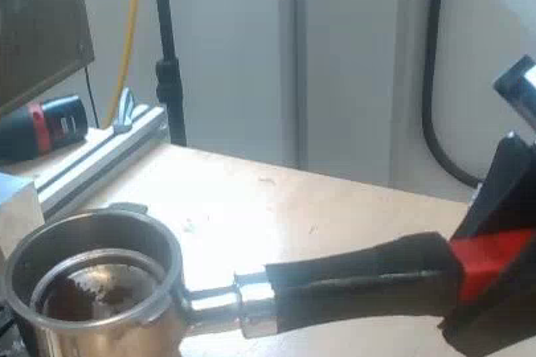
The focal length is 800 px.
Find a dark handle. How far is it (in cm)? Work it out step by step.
Location: (408, 277)
Edges: (274, 290), (461, 271)
Apparent span = √((461 − 274)² + (290 − 271)²) = 188 px
Real span ≈ 6.7 cm
Depth = focal length × real span / apparent span = 800 × 6.7 / 188 = 28.5 cm
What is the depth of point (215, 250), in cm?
66.1
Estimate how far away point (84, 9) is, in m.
0.382
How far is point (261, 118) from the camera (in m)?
1.455
